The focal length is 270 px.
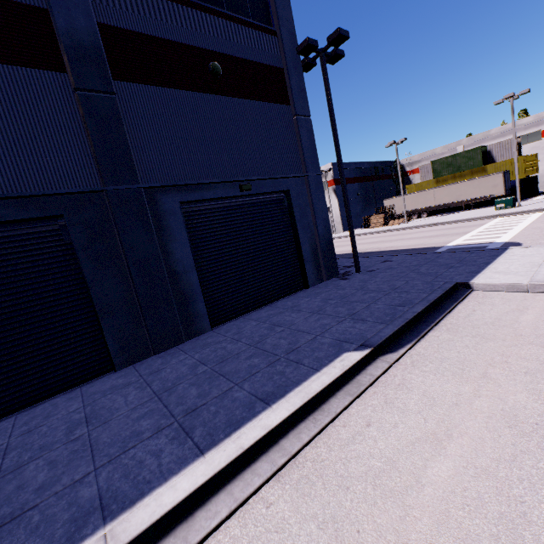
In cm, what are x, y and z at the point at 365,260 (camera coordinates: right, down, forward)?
(541, -67, 1580)

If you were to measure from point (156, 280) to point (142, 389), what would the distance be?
3.16m

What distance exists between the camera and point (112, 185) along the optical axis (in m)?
7.46

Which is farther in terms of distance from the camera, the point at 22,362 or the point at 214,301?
the point at 214,301

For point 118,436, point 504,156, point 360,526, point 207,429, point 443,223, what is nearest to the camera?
point 360,526

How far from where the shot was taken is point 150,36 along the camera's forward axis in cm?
830

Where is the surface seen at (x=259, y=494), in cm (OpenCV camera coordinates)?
(-15, 278, 340)

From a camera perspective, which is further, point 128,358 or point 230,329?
point 230,329

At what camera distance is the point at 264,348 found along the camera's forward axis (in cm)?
696

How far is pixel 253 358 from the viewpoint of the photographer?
653 centimetres

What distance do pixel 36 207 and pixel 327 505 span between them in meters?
8.44

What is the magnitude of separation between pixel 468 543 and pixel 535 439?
1.70 m

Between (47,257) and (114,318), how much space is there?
2244mm

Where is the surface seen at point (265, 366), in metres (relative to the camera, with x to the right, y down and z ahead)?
(-0.14, 2.09, 6.00)

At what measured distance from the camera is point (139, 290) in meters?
7.86

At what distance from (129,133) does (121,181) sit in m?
1.55

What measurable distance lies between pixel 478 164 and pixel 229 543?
159 ft

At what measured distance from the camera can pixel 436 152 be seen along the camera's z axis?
50094mm

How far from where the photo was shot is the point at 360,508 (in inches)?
118

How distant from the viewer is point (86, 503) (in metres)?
3.50

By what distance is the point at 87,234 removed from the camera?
7.27 metres

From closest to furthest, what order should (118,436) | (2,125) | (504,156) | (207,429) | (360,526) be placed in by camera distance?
(360,526)
(207,429)
(118,436)
(2,125)
(504,156)

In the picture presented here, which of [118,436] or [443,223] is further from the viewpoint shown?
[443,223]
